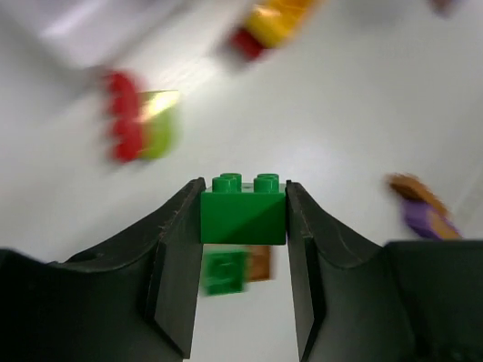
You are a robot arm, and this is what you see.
Prompt: What is the distance that the fingertips are from the green brick at column 242, row 215 (meters)? No need to be exact. Answer in JSON.
Response: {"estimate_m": 0.02}

